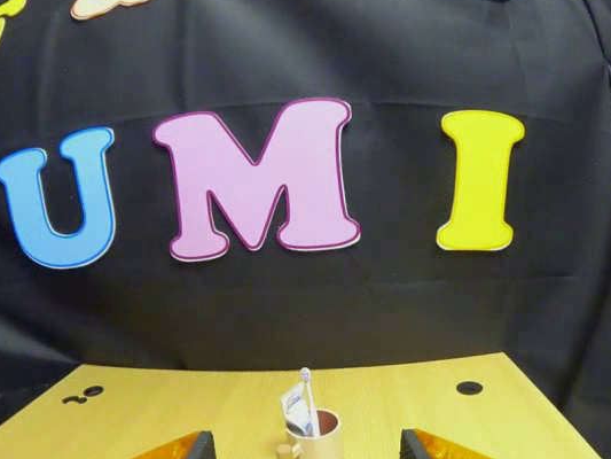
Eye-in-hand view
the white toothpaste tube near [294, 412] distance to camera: 0.413 meters
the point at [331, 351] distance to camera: 0.743 meters
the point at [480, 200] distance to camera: 0.656 meters
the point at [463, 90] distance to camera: 0.620 meters
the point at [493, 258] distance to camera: 0.680 meters
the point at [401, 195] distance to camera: 0.664 meters
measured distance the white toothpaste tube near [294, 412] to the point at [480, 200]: 0.541 meters
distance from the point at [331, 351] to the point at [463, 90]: 0.664 meters
